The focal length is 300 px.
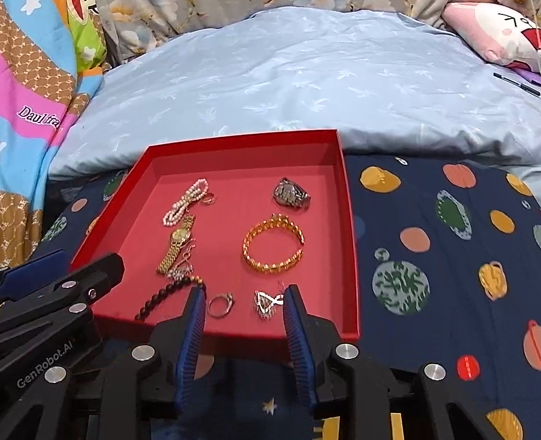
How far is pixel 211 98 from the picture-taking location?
47.3 centimetres

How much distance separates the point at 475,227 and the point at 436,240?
5.7 cm

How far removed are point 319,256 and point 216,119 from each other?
26.5cm

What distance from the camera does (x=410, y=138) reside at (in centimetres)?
34.5

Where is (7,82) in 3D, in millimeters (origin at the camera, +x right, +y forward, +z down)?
(-575, 411, -314)

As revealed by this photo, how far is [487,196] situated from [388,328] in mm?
221

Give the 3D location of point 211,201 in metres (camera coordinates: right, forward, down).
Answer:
(-0.067, 0.332, -0.020)

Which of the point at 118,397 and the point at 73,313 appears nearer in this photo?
the point at 118,397

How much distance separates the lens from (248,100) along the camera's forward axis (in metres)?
0.445

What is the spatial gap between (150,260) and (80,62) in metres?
0.845

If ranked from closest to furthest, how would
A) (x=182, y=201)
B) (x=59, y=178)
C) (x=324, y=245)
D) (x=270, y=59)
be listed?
1. (x=324, y=245)
2. (x=182, y=201)
3. (x=59, y=178)
4. (x=270, y=59)

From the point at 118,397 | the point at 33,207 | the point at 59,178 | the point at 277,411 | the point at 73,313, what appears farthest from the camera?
the point at 59,178

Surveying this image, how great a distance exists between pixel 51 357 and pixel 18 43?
83.0cm

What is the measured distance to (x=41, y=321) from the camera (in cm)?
7.1

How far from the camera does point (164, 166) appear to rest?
376 mm

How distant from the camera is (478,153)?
338mm

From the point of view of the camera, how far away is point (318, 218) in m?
0.295

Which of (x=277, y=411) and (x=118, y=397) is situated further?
(x=277, y=411)

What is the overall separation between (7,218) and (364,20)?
3.639ft

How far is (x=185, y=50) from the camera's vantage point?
2.665 ft

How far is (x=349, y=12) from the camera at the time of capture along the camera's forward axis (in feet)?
2.844

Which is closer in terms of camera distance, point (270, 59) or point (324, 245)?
point (324, 245)

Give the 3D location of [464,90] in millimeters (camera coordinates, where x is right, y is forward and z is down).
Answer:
(369, 432, -240)
